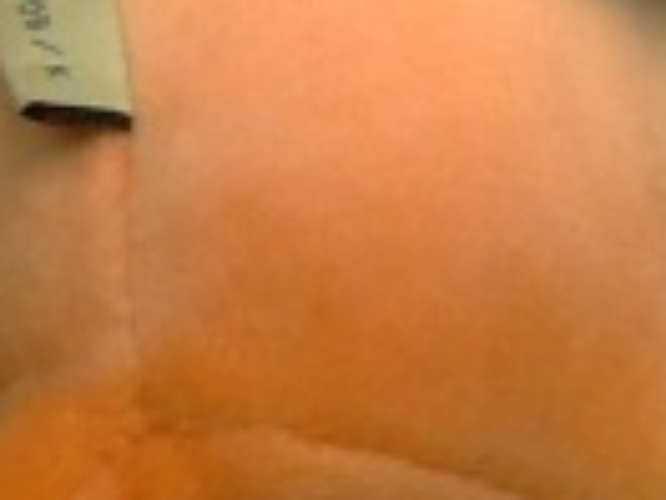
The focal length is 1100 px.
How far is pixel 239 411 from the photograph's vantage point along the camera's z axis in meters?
0.075

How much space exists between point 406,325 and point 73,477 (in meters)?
0.025

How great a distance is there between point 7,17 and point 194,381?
0.032 meters

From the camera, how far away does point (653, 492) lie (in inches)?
3.22

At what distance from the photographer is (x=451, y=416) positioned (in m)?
0.077

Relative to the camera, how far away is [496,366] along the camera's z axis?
0.078m

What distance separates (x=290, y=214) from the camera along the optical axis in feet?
0.252

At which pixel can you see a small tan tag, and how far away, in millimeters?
(68, 32), 81 millimeters

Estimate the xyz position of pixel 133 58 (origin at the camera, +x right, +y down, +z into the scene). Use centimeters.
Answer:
(-1.5, -1.4, 8.1)

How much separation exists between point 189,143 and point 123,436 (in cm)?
2.1

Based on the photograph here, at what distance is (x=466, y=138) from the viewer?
80 mm

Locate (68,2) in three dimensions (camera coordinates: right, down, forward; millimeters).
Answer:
(-20, -19, 82)

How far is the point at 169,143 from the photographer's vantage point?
0.078 m

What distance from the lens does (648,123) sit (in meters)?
0.090

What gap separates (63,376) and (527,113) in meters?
0.039
